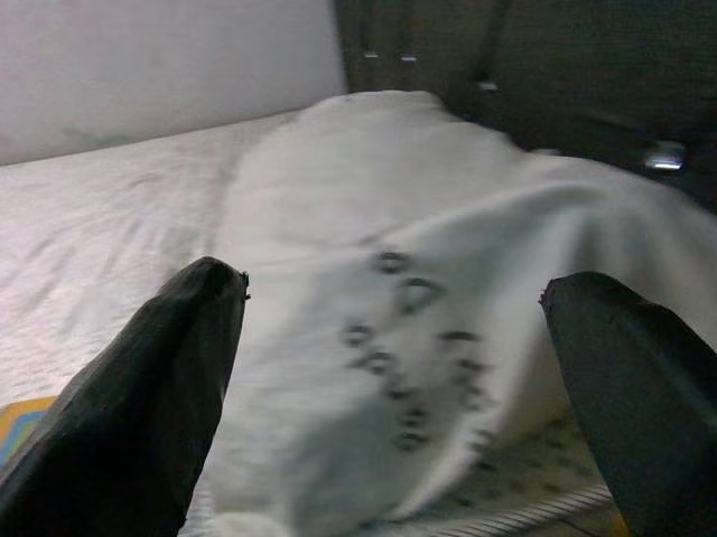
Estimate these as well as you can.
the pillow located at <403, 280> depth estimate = 23.1 centimeters
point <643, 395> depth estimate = 7.1 centimeters
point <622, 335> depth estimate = 7.6 centimeters
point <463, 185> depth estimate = 27.8 centimeters
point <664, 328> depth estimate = 7.3 centimeters
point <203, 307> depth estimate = 7.8 centimeters
